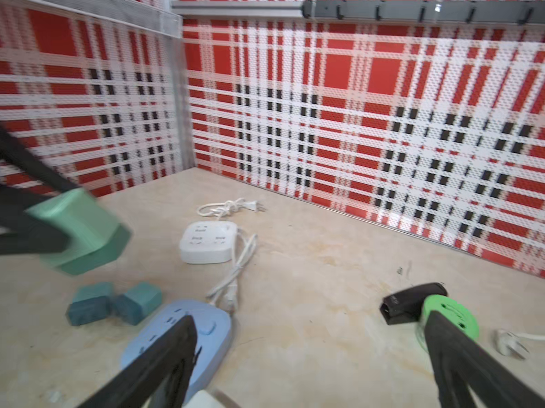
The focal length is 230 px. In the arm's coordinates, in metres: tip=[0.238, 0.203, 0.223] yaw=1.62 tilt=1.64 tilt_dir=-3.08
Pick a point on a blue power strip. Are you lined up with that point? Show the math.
Blue power strip: at (210, 318)
Going straight down, the gripper lands: below the picture
Gap right in the picture ≈ -0.106 m
Gap up in the picture ≈ 0.153 m
Picture right, in the arm's axes = (cos(yaw), sin(yaw)) = (cos(1.62), sin(1.62)) = (-0.049, 0.999)
Picture up, in the arm's axes = (-sin(yaw), cos(yaw)) = (-0.999, -0.049)
Move = gap right * picture right + gap up * picture up = -0.106 * (-0.049, 0.999) + 0.153 * (-0.999, -0.049) = (-0.148, -0.113) m
Goal = tip + move = (0.238, 0.203) + (-0.148, -0.113) = (0.090, 0.090) m
Distance to move = sqrt((-0.148)^2 + (-0.113)^2) = 0.186 m
Lined up (within 0.02 m)? 0.186 >= 0.02, so no
